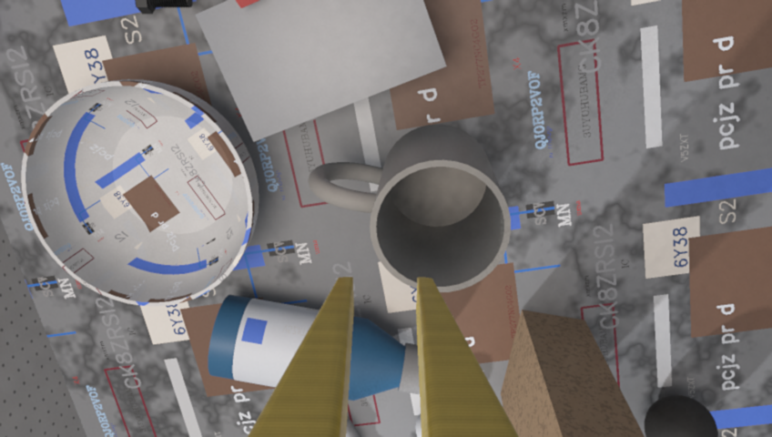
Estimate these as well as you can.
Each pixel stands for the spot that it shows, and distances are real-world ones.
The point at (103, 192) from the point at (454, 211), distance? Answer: Around 21.7cm
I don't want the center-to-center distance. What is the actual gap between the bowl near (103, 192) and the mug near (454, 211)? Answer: Around 3.2cm
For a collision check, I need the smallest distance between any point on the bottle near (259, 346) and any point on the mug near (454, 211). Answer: Around 6.3cm
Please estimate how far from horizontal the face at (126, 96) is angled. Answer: Around 57 degrees
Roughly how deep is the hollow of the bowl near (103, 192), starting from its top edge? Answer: Around 5.0cm
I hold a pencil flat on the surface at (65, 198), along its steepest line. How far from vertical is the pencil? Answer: Around 22 degrees
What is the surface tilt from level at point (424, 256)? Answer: Around 90 degrees
